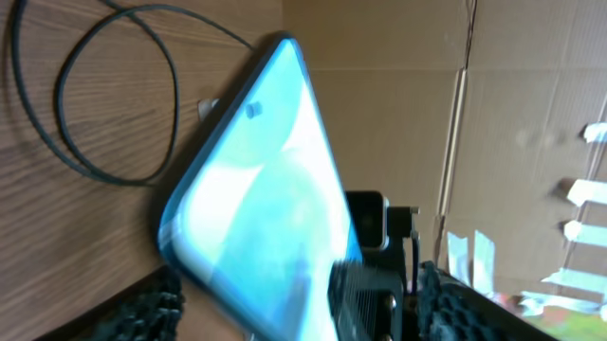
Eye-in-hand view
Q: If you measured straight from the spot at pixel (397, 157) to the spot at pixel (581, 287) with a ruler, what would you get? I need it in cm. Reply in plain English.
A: I get 58.9 centimetres.
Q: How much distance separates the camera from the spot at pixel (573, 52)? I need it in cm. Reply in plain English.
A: That's 64.8 centimetres.
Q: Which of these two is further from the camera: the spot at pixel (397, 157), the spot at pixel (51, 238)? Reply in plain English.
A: The farther one is the spot at pixel (397, 157).
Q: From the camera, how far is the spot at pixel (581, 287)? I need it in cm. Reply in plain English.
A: Roughly 79.9 centimetres.
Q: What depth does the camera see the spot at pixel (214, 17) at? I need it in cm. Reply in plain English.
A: The spot at pixel (214, 17) sits about 49.1 centimetres away.
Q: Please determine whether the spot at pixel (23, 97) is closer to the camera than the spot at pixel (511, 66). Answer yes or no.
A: Yes
